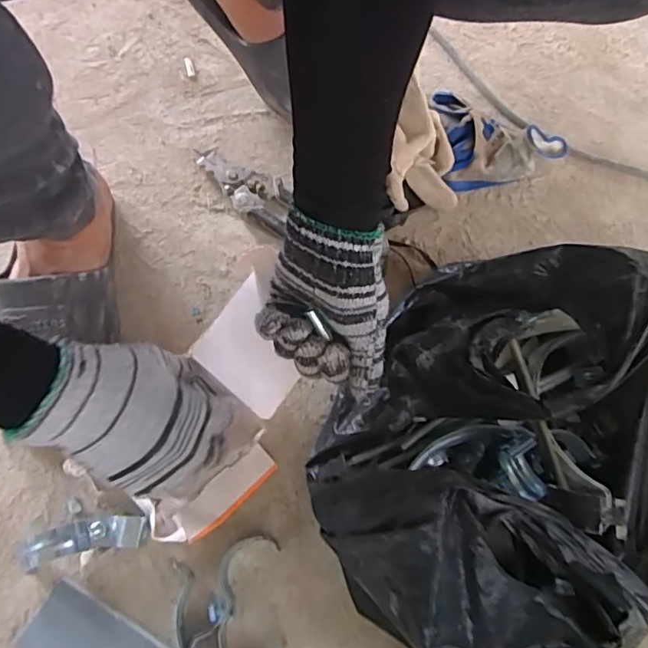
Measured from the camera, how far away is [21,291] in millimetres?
511

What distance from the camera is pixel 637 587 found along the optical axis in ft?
1.297

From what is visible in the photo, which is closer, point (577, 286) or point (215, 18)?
point (577, 286)

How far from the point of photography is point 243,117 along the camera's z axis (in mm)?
658

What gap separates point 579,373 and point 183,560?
1.257 feet

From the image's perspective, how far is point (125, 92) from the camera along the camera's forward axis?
0.668m

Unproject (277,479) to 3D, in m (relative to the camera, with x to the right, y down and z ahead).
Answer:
(-0.040, 0.139, 0.513)

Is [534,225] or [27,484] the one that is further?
[534,225]

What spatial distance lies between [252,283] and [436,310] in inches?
6.83

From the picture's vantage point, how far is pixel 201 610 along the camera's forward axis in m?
0.481

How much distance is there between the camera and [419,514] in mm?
353

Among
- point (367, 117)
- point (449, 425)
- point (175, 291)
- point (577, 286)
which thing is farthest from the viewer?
point (175, 291)

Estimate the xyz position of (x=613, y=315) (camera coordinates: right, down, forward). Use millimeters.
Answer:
(201, -7, 367)

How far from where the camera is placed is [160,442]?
0.416m

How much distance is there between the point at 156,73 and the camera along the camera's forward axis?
0.678m

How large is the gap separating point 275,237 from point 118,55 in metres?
0.347

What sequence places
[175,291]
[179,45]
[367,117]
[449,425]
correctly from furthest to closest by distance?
[179,45]
[175,291]
[449,425]
[367,117]

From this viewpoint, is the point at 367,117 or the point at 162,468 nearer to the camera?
the point at 367,117

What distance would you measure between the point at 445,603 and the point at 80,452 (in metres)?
0.273

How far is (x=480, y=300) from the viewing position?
47.6 cm

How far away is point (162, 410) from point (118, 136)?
1.261ft

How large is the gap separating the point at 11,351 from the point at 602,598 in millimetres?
427

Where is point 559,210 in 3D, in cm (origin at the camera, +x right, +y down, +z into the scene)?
(27.4, -13.2, 60.7)
